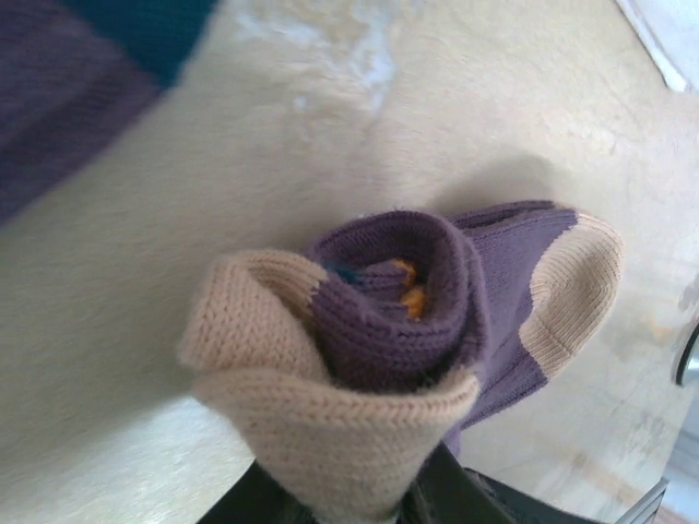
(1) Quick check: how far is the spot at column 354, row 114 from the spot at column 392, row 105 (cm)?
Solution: 1.2
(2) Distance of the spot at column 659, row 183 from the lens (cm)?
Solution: 23.3
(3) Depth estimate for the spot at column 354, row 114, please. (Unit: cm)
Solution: 10.0
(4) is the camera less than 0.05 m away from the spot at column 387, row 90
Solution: Nope
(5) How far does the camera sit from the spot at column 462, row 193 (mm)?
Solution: 133
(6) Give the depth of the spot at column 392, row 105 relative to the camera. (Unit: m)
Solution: 0.106
